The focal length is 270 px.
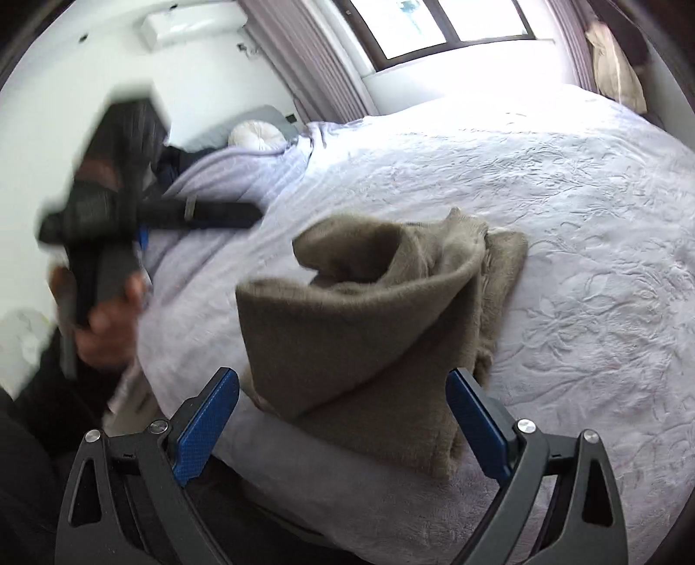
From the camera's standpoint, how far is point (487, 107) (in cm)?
64.4

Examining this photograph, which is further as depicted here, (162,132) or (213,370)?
(213,370)

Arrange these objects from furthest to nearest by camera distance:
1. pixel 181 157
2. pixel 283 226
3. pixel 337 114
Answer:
pixel 337 114 > pixel 181 157 > pixel 283 226

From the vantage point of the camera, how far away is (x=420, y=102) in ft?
4.690

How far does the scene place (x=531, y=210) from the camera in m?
0.241

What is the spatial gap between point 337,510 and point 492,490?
0.355ft

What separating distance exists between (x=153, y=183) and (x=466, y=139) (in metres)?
1.163

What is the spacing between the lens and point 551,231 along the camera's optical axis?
203 mm

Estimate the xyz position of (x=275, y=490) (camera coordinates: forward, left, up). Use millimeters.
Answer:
(186, 57, -170)

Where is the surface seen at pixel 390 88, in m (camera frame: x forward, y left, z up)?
(1.458, -0.364, 1.487)

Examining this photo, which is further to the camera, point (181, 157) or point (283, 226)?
point (181, 157)

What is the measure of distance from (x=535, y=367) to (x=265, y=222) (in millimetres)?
686

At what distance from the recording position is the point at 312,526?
0.510ft

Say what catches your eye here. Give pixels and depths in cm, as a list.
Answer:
- brown knit sweater (391,313): 13.9 cm

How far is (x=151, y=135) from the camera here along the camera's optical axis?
0.134 m

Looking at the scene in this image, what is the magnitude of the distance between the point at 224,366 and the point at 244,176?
86.4 centimetres

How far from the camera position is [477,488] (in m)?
0.106

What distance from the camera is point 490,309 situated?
16.9cm
